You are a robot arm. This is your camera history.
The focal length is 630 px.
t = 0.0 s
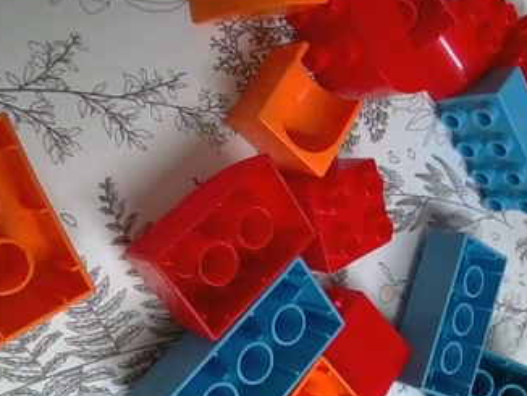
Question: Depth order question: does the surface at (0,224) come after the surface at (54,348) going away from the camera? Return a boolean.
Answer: False

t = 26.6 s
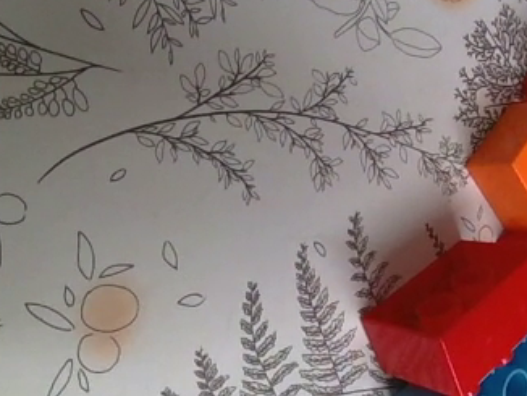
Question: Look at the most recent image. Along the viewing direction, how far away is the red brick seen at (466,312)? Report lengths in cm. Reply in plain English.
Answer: Around 15.9 centimetres.

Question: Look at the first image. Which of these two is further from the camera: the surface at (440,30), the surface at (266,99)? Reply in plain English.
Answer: It's the surface at (440,30).

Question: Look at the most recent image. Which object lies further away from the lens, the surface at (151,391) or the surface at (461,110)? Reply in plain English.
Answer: The more distant is the surface at (461,110).

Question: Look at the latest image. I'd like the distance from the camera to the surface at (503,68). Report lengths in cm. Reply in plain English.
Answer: About 20.9 centimetres from the camera.

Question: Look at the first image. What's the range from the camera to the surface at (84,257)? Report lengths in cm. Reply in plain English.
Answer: 18.2 centimetres or so.

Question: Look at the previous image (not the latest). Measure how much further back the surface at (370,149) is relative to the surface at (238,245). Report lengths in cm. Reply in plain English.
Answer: 5.7 centimetres more distance.

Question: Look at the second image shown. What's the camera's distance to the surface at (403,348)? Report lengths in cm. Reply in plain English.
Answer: It's about 16.7 centimetres away.

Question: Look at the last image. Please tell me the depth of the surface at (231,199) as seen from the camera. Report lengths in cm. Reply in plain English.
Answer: 15.8 centimetres from the camera.

